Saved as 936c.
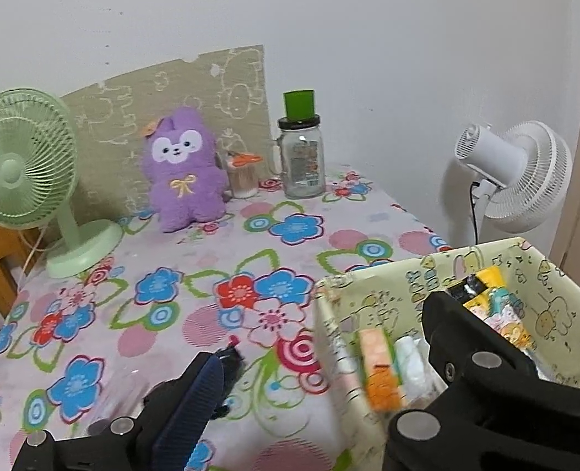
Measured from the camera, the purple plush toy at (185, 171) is 548 mm away.
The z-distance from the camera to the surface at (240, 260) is 460 mm.
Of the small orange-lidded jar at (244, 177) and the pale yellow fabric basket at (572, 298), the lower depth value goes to the pale yellow fabric basket.
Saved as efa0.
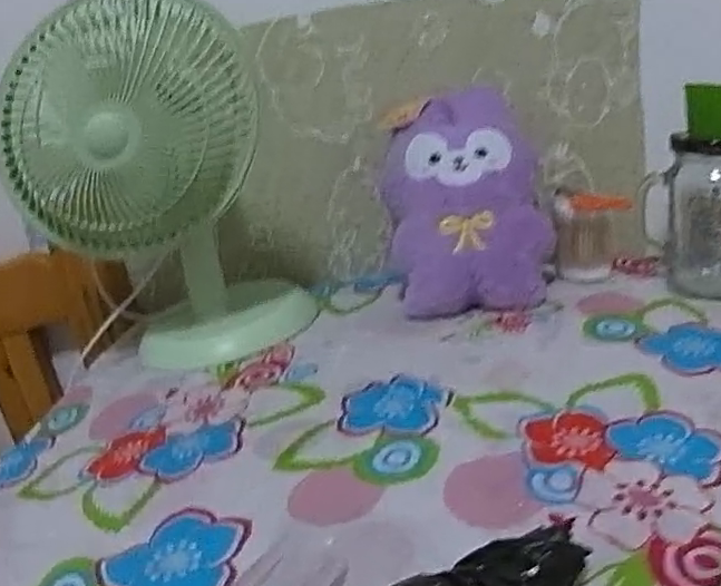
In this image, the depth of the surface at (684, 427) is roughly 359 mm.
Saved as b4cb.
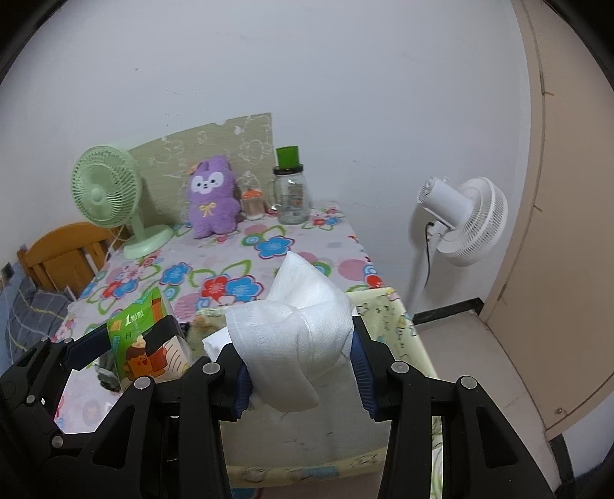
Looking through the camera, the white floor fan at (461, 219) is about 558 mm away.
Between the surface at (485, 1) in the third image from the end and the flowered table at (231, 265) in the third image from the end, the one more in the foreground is the flowered table at (231, 265) in the third image from the end.
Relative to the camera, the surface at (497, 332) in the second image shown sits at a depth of 530 mm.
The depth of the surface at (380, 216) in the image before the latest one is 712 mm.
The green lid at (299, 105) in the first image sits 532 mm from the camera.
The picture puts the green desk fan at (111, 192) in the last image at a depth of 388 mm.
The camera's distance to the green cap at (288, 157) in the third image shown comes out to 495 mm.
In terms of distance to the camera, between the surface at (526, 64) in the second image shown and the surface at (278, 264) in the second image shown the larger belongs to the surface at (278, 264) in the second image shown.
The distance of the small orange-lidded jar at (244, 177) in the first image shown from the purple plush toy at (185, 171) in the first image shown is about 119 mm.
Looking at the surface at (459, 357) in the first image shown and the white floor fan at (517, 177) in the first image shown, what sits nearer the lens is the surface at (459, 357) in the first image shown.
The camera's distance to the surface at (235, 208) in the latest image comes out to 576 mm.
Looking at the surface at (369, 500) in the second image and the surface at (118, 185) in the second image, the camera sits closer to the surface at (369, 500) in the second image.
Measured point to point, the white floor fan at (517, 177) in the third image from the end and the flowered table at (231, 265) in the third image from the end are 641 mm apart.
